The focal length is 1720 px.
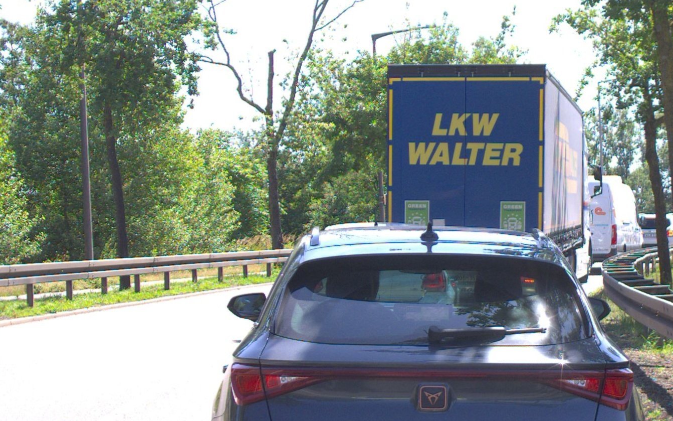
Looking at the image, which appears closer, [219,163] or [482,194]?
[482,194]

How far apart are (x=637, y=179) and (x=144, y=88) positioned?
22.0 m

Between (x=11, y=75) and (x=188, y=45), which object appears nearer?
(x=188, y=45)

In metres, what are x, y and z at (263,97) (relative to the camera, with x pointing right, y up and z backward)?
(-1.96, 3.00, -46.14)

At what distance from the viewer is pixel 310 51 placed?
45.9 meters

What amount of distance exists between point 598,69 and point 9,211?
60.3 feet

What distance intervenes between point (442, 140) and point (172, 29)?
8149mm

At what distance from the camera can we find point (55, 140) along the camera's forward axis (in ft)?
154

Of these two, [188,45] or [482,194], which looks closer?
[482,194]

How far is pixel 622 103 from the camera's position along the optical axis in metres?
32.6

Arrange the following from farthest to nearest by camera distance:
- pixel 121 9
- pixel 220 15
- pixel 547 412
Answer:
1. pixel 220 15
2. pixel 121 9
3. pixel 547 412

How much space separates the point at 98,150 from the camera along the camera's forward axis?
136 ft

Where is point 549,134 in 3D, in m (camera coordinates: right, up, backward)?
(3.38, 1.20, -27.23)

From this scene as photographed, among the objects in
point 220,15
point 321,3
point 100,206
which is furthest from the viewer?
point 321,3

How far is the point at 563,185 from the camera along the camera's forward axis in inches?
1101

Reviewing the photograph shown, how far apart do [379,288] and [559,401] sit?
86 centimetres

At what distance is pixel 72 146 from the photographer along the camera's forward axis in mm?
47156

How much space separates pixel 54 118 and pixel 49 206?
329 cm

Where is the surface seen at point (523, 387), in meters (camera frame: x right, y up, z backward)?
(0.64, -0.60, -5.88)

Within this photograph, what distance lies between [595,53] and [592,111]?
6.00m

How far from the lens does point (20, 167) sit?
43.8 metres

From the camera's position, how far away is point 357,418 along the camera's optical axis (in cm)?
595

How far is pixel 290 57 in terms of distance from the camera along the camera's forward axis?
46785mm
